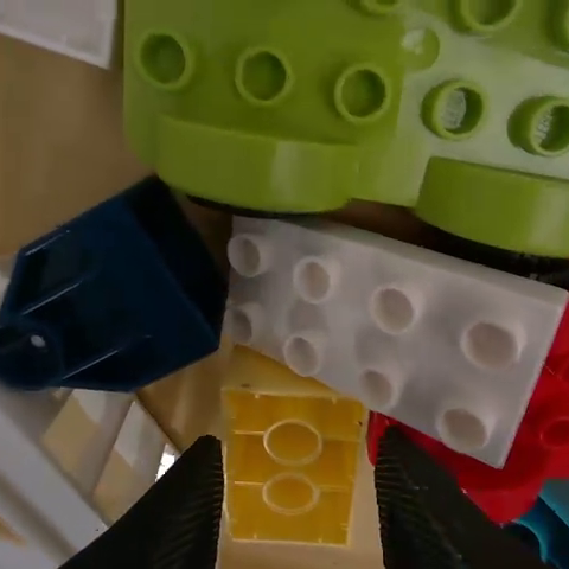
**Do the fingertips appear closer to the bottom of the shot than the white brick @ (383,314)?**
yes

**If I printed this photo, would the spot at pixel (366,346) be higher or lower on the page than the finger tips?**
higher

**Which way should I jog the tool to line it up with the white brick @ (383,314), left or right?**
right

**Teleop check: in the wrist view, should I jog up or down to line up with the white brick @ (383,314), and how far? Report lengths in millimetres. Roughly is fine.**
33 up

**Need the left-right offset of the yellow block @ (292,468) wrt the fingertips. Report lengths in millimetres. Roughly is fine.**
2 left

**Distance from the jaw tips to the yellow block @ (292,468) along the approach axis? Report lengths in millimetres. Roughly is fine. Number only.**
6

